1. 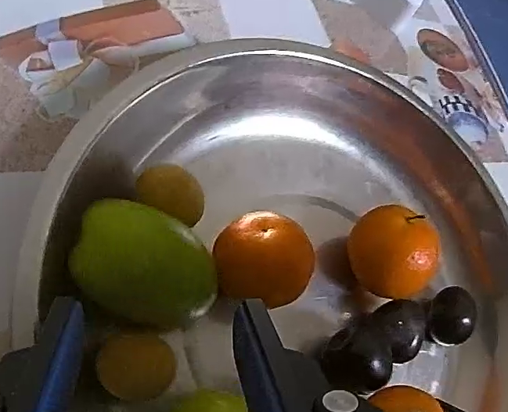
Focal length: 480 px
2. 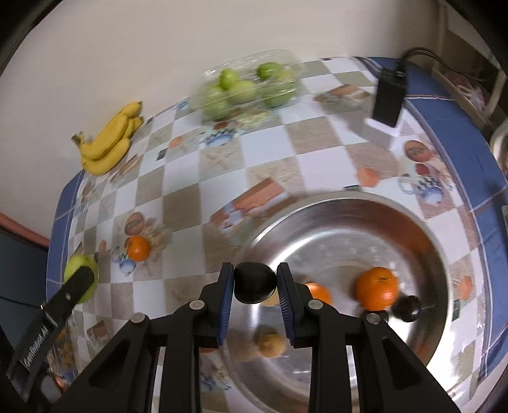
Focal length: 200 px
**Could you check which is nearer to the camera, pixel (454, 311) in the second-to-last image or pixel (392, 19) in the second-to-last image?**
Pixel (454, 311) in the second-to-last image.

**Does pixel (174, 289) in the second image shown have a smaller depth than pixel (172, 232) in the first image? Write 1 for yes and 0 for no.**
0

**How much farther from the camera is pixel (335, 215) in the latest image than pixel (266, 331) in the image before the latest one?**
7.0 cm.

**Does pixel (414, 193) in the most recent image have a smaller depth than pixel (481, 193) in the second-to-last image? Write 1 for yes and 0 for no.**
1

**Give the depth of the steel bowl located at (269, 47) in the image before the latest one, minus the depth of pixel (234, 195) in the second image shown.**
-3.4 cm.

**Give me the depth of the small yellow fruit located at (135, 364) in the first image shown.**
Roughly 14.5 cm.

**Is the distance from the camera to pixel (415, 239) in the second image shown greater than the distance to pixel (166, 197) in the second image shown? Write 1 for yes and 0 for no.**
0

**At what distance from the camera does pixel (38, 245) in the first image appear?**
Roughly 13.3 cm.

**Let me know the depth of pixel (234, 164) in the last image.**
Roughly 25.5 cm.

